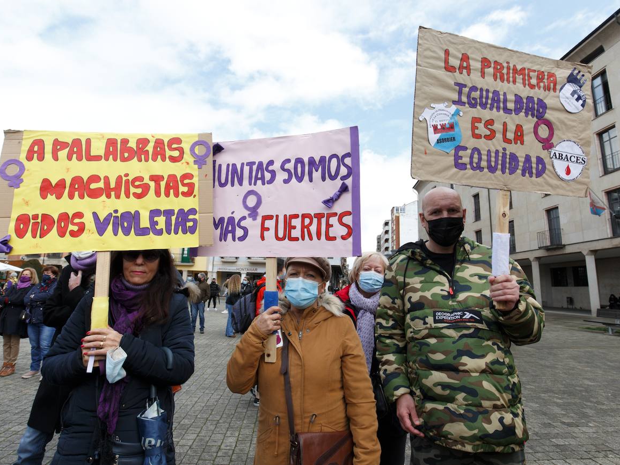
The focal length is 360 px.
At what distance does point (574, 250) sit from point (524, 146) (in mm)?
26153

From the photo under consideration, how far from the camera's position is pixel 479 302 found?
6.43ft

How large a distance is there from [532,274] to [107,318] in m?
32.4

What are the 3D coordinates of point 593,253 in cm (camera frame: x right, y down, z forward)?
(1720, 126, 2222)

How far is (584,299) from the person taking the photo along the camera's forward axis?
2679cm

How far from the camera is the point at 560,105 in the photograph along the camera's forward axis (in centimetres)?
242

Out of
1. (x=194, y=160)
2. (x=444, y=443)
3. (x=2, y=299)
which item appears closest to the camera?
(x=444, y=443)

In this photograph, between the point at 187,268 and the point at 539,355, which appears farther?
the point at 187,268

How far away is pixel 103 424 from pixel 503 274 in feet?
7.14

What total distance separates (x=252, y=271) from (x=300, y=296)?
1508 inches

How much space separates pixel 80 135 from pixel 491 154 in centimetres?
262

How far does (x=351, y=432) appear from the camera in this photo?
2039 mm

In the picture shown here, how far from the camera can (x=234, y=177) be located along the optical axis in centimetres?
264

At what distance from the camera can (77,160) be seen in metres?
2.28

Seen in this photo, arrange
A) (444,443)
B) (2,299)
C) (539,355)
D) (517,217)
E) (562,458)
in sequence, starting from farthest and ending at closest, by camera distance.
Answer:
(517,217) → (539,355) → (2,299) → (562,458) → (444,443)

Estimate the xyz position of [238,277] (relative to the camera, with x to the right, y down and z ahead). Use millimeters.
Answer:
(-2454, 1537, 12317)

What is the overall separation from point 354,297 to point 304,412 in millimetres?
1182

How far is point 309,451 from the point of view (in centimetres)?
188

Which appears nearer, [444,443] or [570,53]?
[444,443]

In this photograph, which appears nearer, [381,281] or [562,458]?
[381,281]

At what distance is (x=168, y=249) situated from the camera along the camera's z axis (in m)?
2.35

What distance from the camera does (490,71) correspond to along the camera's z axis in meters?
2.34

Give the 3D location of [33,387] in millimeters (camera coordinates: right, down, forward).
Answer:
(-4499, 2528, 5791)
